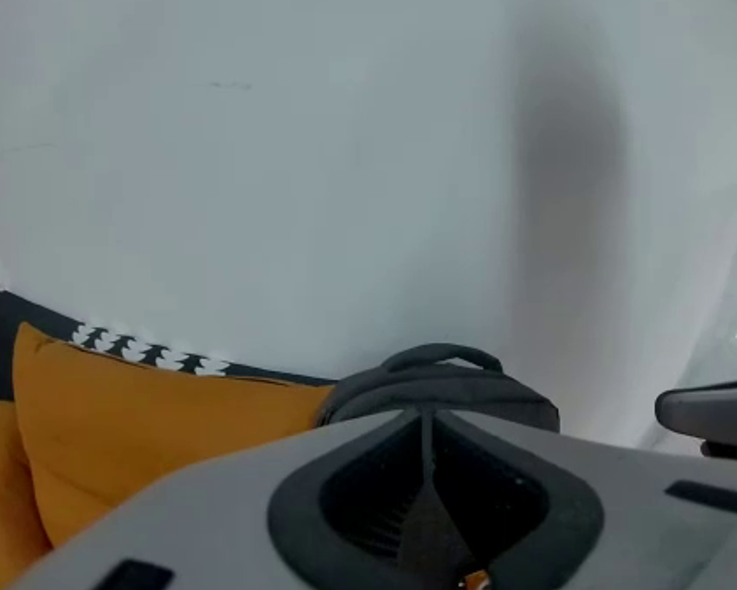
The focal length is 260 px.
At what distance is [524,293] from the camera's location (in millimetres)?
339

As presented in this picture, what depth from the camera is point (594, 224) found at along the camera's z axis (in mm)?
298

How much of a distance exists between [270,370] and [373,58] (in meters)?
0.432

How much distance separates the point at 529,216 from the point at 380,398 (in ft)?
0.965

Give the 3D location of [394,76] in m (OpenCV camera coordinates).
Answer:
(0.019, -0.254, 0.252)

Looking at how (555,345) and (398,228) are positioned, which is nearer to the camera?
(398,228)

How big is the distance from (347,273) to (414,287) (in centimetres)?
8.7

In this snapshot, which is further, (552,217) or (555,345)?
(555,345)

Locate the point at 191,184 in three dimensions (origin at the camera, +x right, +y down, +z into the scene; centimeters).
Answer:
(-22.8, -13.3, 30.3)

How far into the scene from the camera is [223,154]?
0.952 ft

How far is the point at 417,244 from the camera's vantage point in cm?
32.0

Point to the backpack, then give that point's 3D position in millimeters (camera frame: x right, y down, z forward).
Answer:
[442,379], at (76, 91, 269)

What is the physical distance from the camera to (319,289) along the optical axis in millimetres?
344

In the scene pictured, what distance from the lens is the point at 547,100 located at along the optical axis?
245 mm

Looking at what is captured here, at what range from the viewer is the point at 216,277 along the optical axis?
1.123 ft

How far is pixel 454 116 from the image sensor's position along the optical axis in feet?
0.868

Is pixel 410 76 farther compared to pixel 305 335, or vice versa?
pixel 305 335

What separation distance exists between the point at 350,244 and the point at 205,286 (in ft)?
0.680
